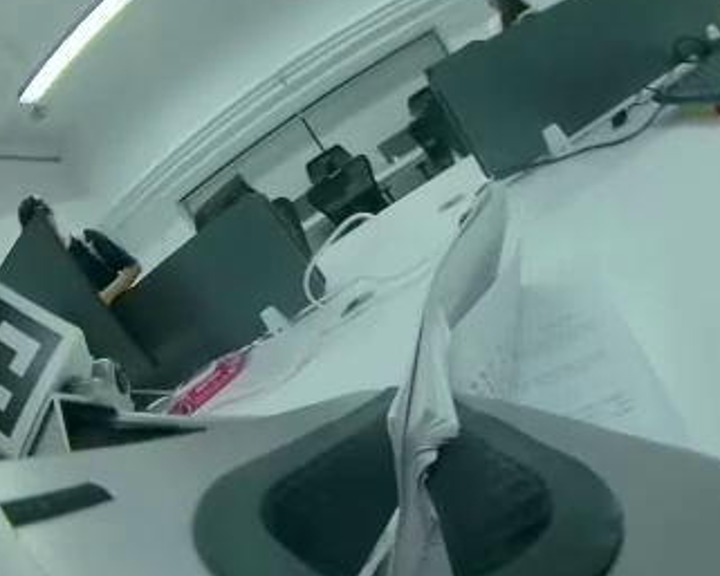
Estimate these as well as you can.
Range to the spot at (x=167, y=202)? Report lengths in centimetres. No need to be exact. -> Looks like 351 cm.
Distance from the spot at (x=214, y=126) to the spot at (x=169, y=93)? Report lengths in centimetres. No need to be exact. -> Close to 60 cm.
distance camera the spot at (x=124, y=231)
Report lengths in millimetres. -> Somewhere near 3619 mm.
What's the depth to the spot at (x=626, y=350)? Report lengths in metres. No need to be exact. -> I'd say 0.17 m.
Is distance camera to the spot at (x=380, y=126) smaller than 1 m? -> no
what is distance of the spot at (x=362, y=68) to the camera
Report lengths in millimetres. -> That's 3080 mm.
